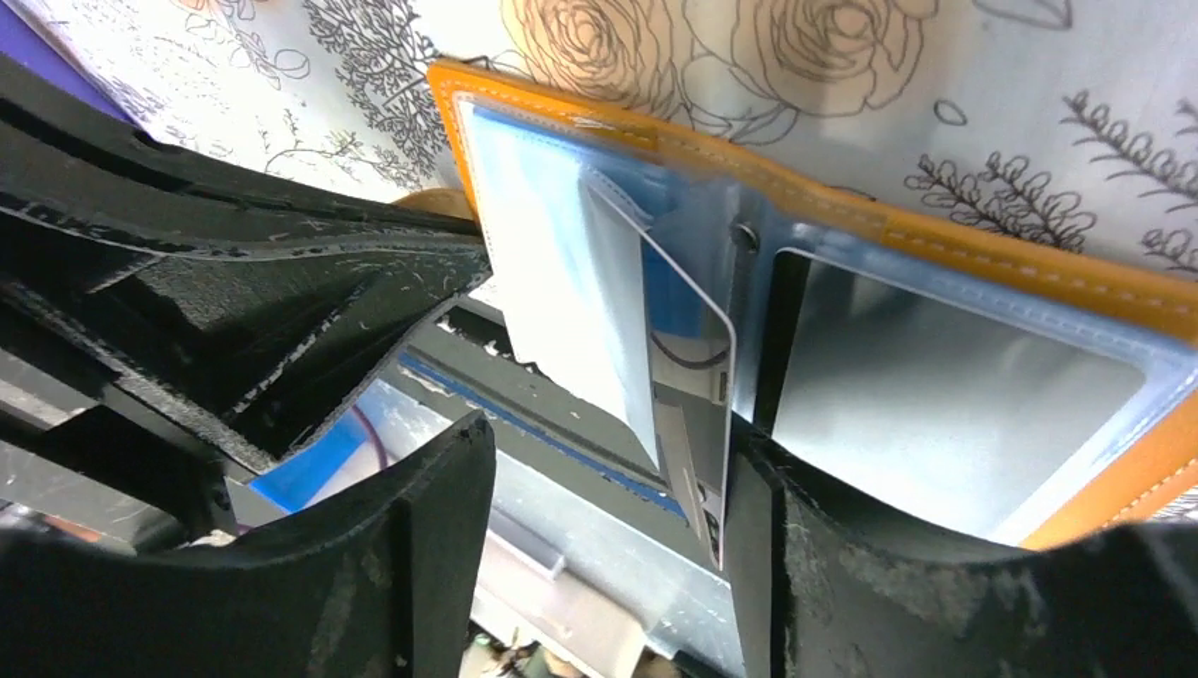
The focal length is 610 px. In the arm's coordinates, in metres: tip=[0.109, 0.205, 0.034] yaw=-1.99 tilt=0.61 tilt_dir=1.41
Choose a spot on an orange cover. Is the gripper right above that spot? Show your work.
Orange cover: pixel (1133, 295)
Where the gripper would land: (627, 386)
Gap right in the image ≈ 0.068 m
Gap up in the image ≈ 0.070 m
Image right, in the arm's axes = (cos(yaw), sin(yaw)) = (cos(-1.99), sin(-1.99)) = (-0.407, -0.913)
Image up, in the arm's axes = (-sin(yaw), cos(yaw)) = (0.913, -0.407)
Move = gap right × image right + gap up × image up = 0.068 × (-0.407, -0.913) + 0.070 × (0.913, -0.407) = (0.036, -0.091) m
Target = tip + move = (0.109, 0.205) + (0.036, -0.091) = (0.145, 0.114) m
Distance to move = √(0.036² + (-0.091)²) = 0.098 m
Lined up (within 0.02 m)? 0.098 ≥ 0.02, so no
